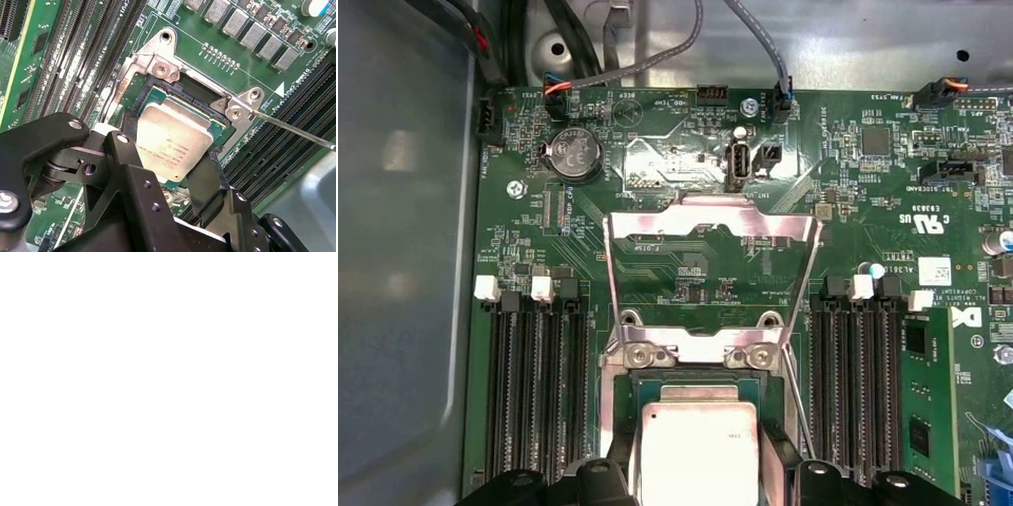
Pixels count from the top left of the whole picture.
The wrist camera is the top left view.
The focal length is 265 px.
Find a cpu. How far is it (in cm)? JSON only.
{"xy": [171, 144], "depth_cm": 14.5}
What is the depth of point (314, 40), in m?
0.125
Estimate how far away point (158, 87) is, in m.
0.136
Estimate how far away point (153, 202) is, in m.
0.077
